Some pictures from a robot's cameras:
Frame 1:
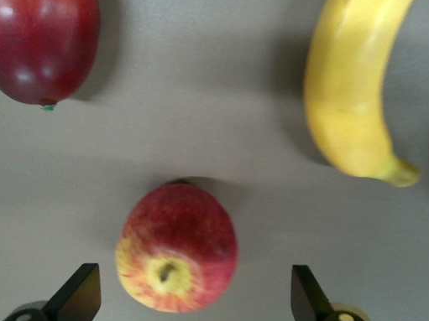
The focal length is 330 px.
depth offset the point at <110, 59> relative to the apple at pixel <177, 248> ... 31 millimeters.
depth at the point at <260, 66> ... 197 millimeters.
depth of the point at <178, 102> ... 207 millimeters.
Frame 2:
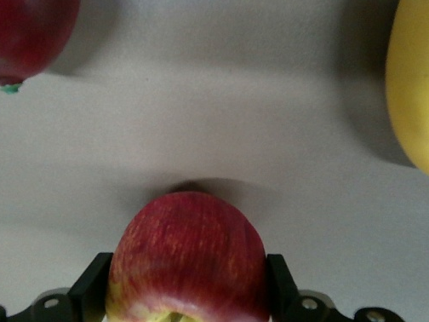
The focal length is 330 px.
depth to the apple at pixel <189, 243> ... 127 millimeters.
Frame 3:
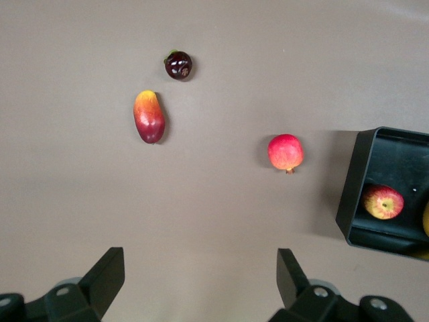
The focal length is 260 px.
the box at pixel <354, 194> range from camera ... 529 millimeters.
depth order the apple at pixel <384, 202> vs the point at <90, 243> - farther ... The point at <90, 243>.
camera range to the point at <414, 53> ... 544 millimeters.
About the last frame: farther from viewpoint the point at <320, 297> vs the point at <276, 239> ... The point at <276, 239>.
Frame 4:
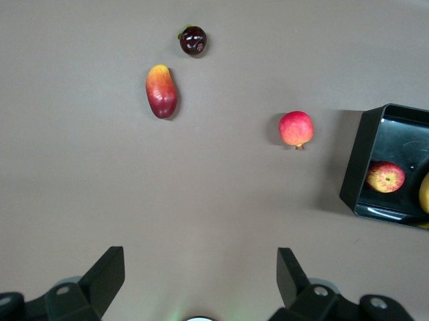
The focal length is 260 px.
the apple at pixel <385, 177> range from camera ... 568 millimeters.
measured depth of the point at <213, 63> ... 615 millimeters.
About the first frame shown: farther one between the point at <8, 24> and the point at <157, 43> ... The point at <157, 43>.
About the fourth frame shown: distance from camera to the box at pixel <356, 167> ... 583 millimeters.
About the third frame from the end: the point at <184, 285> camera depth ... 121 millimeters.
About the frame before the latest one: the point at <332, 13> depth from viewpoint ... 552 millimeters.
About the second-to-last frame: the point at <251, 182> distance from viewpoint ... 627 millimeters.
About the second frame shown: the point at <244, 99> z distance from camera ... 151 millimeters.
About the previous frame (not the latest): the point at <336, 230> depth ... 618 millimeters.
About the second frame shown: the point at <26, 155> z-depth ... 170 millimeters.
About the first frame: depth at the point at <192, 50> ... 195 millimeters.
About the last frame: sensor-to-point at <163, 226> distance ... 688 millimeters.
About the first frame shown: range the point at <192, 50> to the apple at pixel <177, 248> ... 115 millimeters.
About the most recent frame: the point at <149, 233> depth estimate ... 694 millimeters.
